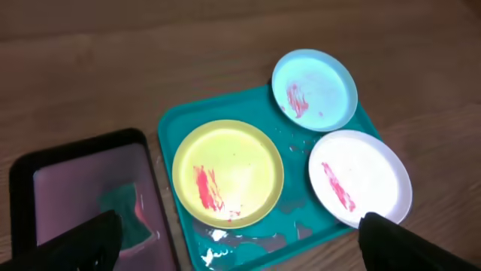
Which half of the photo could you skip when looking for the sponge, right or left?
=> right
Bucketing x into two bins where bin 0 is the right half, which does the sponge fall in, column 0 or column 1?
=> column 1
